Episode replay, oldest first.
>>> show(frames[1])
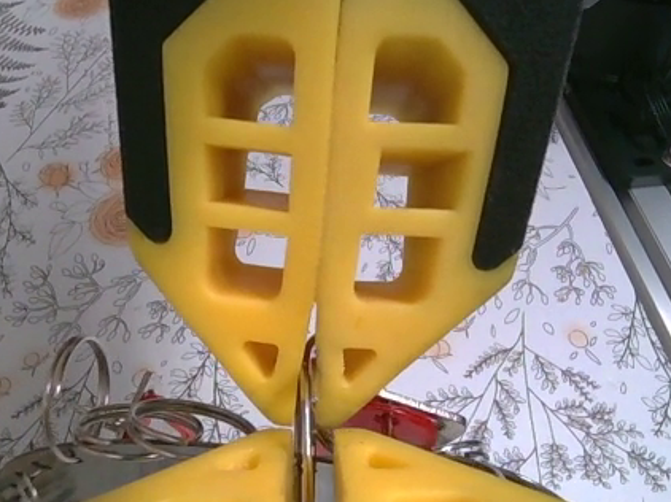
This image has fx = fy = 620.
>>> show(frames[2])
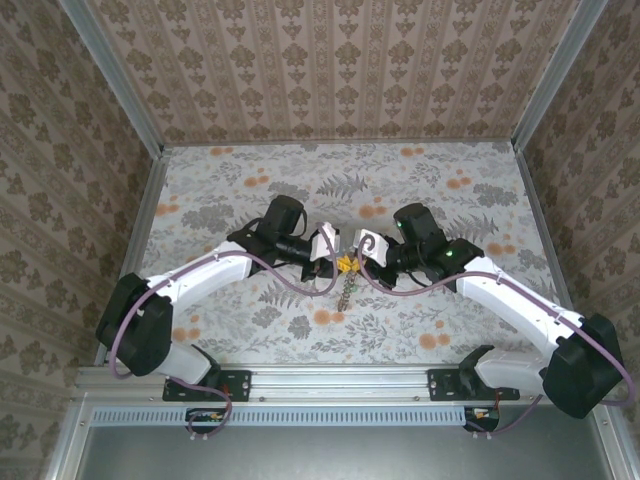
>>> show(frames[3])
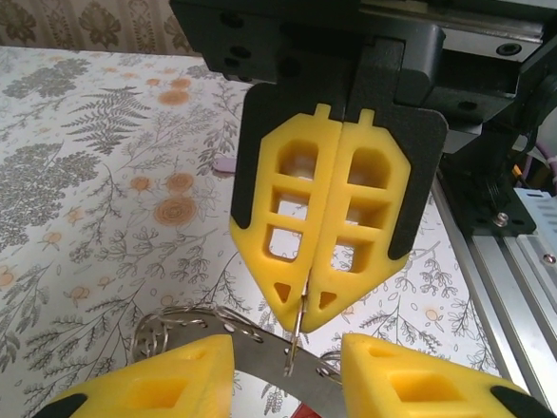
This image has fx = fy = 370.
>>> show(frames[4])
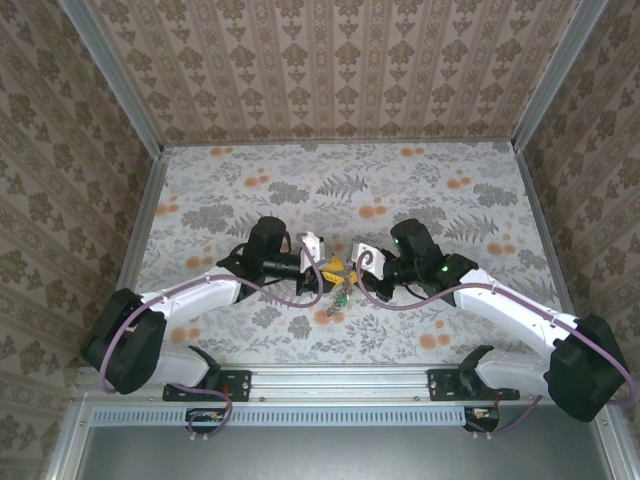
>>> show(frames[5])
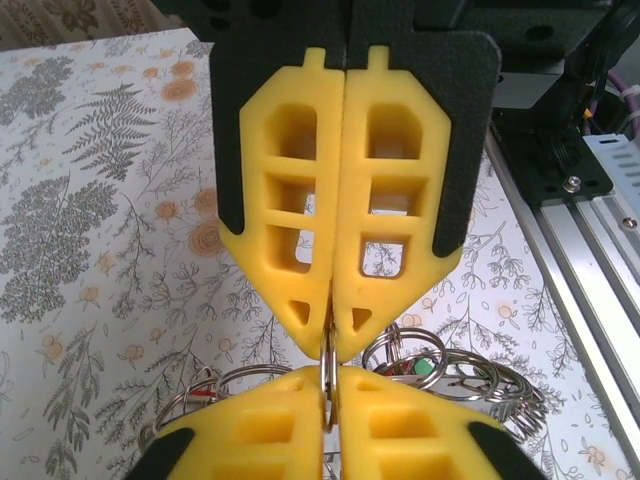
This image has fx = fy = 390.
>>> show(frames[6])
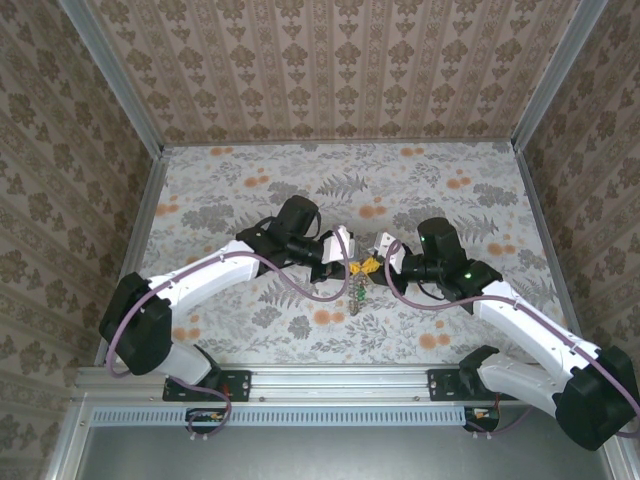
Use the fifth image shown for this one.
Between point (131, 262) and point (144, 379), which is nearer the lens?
Point (144, 379)
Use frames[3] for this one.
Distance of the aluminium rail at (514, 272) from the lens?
0.314 m
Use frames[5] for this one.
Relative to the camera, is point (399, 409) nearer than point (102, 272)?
Yes
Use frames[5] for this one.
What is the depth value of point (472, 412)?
0.070 m
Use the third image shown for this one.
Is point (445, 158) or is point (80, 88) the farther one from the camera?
Point (80, 88)
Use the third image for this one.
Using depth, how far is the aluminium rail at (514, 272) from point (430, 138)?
0.285 m
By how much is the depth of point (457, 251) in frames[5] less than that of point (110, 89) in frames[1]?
0.314 m
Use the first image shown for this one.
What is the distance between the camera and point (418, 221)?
0.080 m
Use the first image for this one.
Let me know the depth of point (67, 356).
0.279 m
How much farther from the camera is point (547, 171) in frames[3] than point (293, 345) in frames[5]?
0.138 m
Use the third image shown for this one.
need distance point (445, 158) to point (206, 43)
0.353 m
